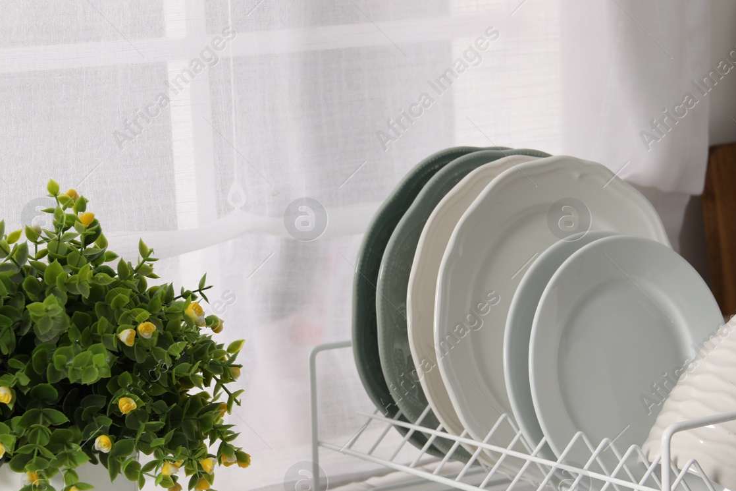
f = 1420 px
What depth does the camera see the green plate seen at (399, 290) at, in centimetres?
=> ~109.2 centimetres
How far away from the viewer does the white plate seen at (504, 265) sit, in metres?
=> ~1.106 metres
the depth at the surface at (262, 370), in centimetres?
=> ~119.5 centimetres
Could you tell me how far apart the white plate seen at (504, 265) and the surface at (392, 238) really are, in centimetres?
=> ~9.2 centimetres
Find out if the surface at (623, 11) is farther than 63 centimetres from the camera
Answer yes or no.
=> yes
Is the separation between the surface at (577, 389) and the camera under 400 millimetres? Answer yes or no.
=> no
